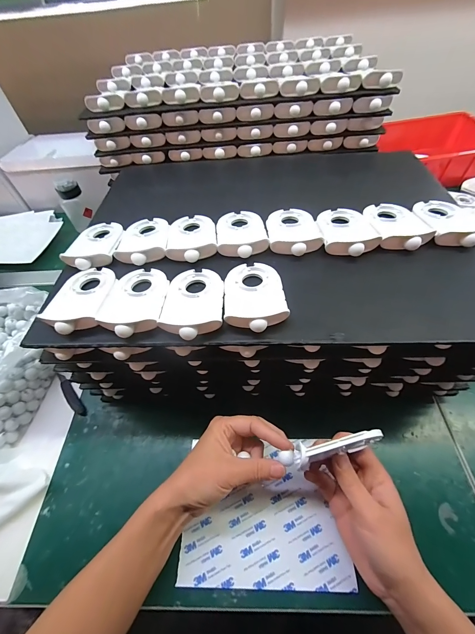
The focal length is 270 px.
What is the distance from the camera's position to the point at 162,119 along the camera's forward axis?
0.428 m

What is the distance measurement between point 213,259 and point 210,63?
448mm

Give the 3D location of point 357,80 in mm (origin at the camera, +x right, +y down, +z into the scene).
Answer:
(171, -338, 390)

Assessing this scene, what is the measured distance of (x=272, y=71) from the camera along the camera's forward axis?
17.64 inches

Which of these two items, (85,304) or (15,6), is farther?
(15,6)

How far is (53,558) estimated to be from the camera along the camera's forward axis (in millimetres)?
285

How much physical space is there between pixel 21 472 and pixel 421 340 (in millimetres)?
454

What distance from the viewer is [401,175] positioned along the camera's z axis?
0.407 meters

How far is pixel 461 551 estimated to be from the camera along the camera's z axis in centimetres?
27.1

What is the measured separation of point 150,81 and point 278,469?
60.3 centimetres

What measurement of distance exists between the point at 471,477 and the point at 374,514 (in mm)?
162

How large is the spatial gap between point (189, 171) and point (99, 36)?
1.814 meters

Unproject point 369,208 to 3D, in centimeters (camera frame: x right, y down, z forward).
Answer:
(16.5, -13.4, 33.9)

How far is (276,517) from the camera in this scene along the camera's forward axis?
0.298 metres

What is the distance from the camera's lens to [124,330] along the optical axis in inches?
9.58

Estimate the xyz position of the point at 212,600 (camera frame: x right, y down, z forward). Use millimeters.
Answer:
(-23, 269, 259)

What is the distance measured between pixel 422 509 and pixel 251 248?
1.105 feet

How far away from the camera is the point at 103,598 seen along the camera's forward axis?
0.721 feet

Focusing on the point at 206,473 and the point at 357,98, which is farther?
the point at 357,98

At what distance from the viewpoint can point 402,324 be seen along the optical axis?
0.829ft

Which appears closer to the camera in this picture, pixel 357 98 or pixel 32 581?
pixel 32 581

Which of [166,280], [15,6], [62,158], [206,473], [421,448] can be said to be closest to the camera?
[206,473]

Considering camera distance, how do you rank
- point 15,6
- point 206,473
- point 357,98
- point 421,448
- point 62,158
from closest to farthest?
point 206,473 → point 421,448 → point 357,98 → point 62,158 → point 15,6
